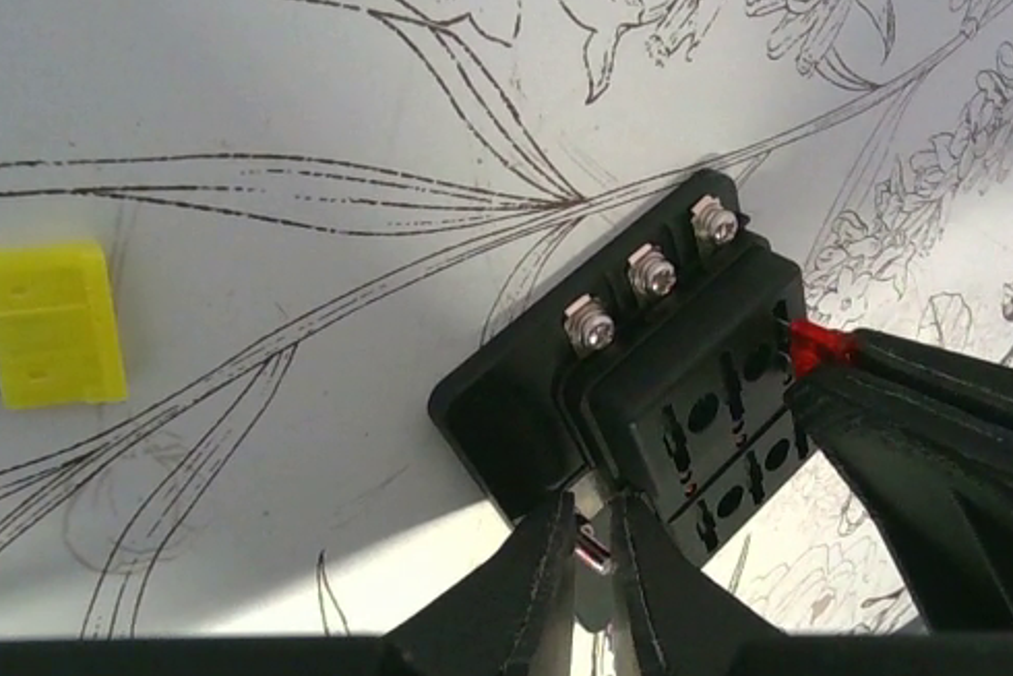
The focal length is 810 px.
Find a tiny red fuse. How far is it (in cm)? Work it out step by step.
Location: (815, 346)
Opposite edges: (790, 349), (854, 349)
Apparent size = 854 - 790 = 64 px
Physical size: about 1.2 cm
Distance from the camera = focal length * physical size / apparent size = 810 * 1.2 / 64 = 15.2 cm
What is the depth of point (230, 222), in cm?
10.1
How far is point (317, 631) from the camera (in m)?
0.140
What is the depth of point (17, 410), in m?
0.095
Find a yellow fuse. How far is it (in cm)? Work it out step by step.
Location: (44, 296)
Opposite edges: (34, 248), (60, 403)
Apparent size = sqrt((60 - 34)^2 + (403 - 248)^2) = 157 px
Physical size: about 1.8 cm
Distance from the camera = focal length * physical size / apparent size = 810 * 1.8 / 157 = 9.3 cm
